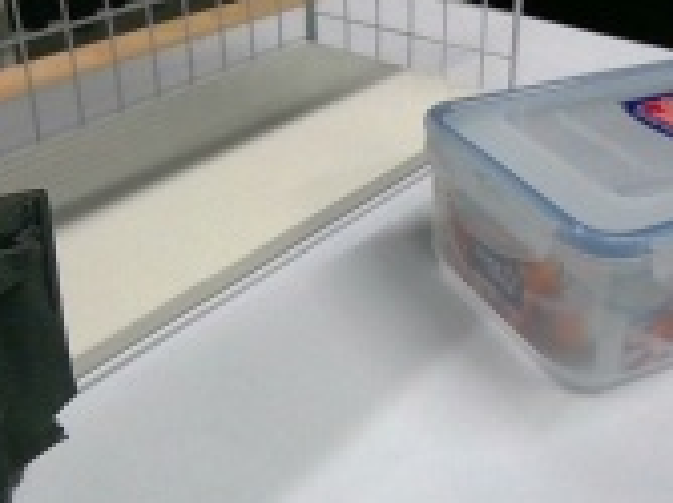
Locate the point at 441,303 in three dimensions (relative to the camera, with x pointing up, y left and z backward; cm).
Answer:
(-2.1, -4.3, -35.5)

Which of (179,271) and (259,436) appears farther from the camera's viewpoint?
(179,271)

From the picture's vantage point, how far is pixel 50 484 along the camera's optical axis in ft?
0.916

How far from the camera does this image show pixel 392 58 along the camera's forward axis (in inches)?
22.93

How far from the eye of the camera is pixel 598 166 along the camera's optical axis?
30.5 centimetres

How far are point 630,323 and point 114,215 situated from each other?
225 millimetres

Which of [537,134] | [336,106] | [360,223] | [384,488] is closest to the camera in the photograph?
[384,488]

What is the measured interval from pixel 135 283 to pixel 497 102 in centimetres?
16.2

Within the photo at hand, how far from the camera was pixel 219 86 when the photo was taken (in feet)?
1.694

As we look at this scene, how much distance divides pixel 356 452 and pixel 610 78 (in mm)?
200

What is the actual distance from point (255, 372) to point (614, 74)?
0.201 metres

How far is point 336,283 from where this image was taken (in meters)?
0.369

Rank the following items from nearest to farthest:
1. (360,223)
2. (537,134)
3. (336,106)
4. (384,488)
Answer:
(384,488) < (537,134) < (360,223) < (336,106)

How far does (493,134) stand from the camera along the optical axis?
1.079 ft

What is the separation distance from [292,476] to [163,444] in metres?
0.045

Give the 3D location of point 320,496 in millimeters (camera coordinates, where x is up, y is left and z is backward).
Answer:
(-74, 4, -272)

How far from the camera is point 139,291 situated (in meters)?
0.345

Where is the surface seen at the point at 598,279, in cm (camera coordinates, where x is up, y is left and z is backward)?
(-0.9, -8.3, -27.2)

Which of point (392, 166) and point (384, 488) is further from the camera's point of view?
point (392, 166)

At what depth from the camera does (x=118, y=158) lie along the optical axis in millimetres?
437

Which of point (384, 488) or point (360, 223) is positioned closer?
point (384, 488)

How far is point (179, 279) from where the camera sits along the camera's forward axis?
351 millimetres

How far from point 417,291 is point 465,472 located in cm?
10.0
